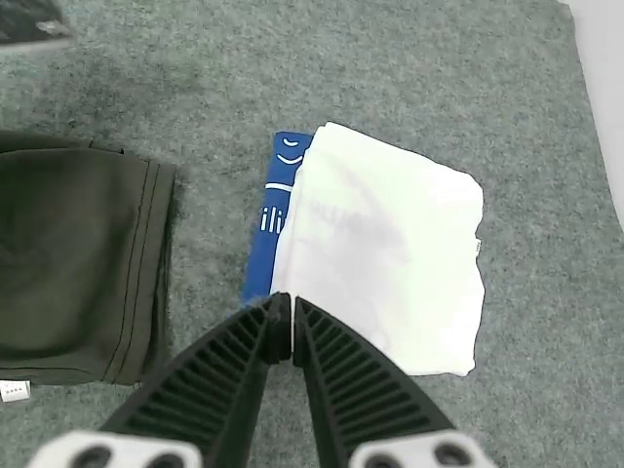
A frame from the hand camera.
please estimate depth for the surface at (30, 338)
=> ~275 mm
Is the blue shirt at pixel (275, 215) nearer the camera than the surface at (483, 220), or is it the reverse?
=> the blue shirt at pixel (275, 215)
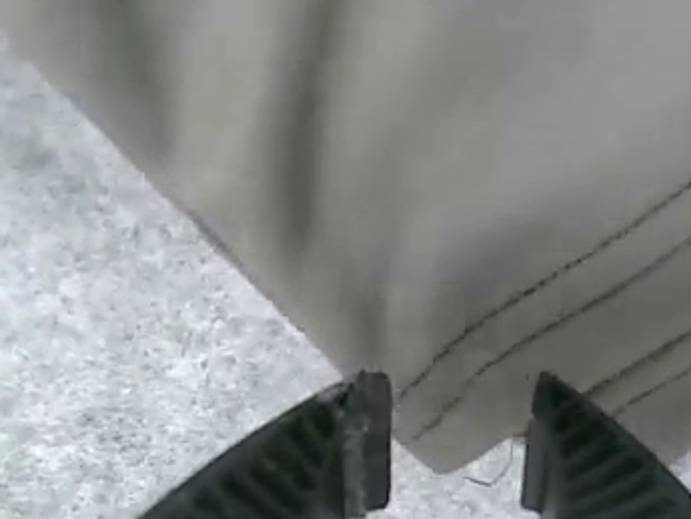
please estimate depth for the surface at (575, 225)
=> ~149 mm
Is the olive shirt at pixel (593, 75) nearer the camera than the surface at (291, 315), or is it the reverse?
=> the olive shirt at pixel (593, 75)
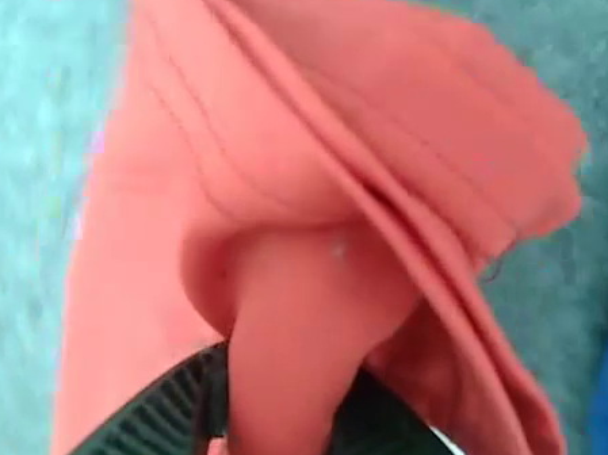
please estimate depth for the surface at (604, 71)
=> ~178 mm
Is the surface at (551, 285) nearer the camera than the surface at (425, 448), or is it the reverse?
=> the surface at (425, 448)
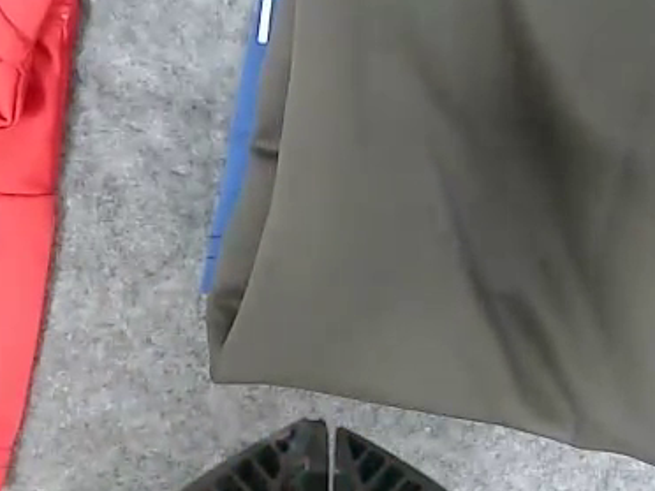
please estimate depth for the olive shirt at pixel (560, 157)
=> ~208 mm
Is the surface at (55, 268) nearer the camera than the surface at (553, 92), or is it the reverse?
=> the surface at (553, 92)
